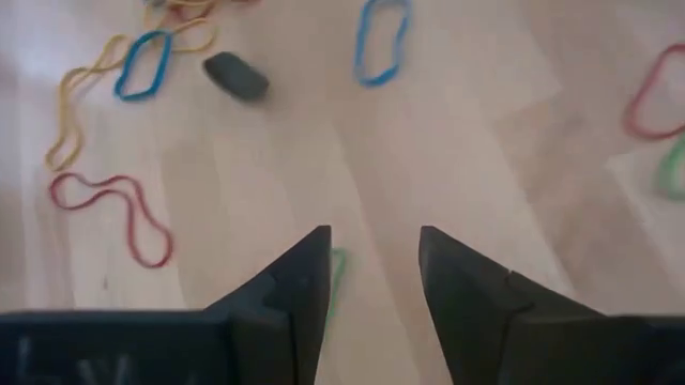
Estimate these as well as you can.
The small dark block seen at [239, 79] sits 25 cm from the camera.
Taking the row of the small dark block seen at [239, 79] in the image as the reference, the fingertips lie below it.
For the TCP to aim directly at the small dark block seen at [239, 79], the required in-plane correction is 8 cm left and 4 cm up.
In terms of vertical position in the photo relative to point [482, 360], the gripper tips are further up.
